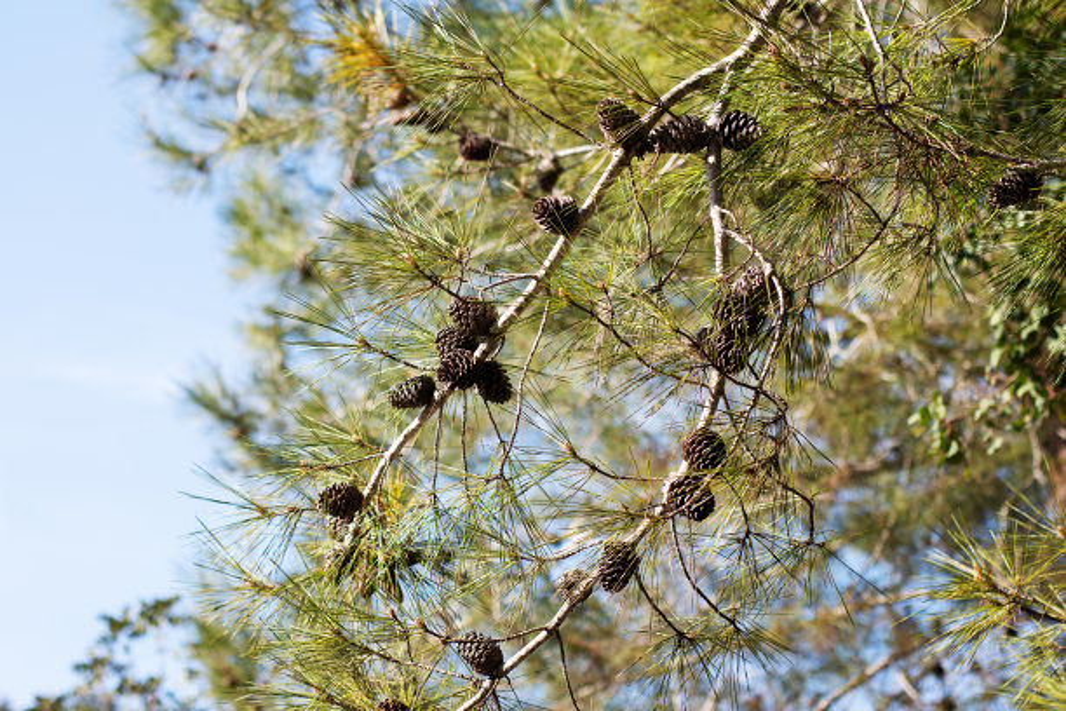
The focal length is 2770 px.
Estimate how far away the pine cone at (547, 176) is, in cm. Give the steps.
Endpoints: (557, 156), (539, 189)
Physical size ≈ 5.8 cm
Apparent size = √((557 - 539)² + (189 - 156)²) = 38 px
Distance = focal length × physical size / apparent size = 2770 × 5.8 / 38 = 422.8 cm
